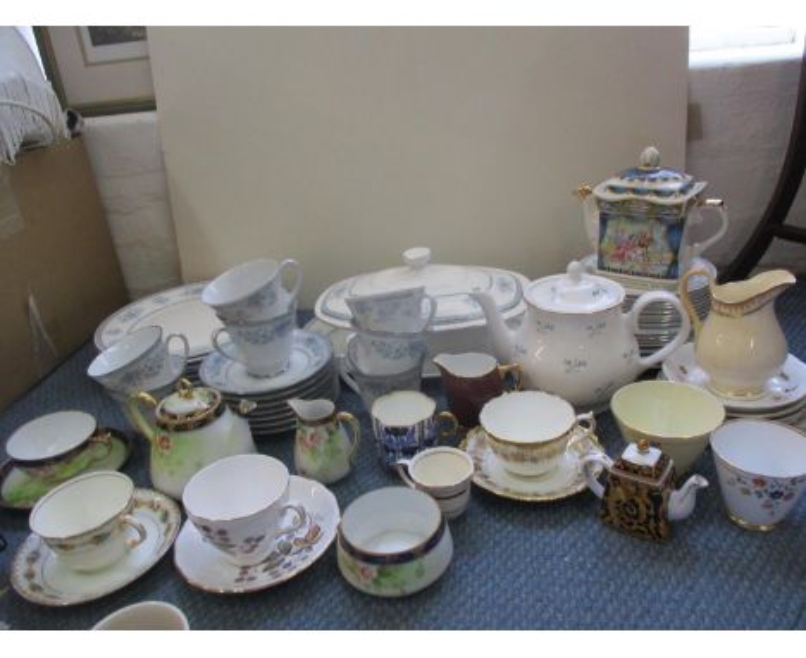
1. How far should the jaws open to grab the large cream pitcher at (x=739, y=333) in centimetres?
11.8 cm.
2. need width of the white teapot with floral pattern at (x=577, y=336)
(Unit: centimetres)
20.6 cm.
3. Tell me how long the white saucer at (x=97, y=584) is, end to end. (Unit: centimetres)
16.7 cm.
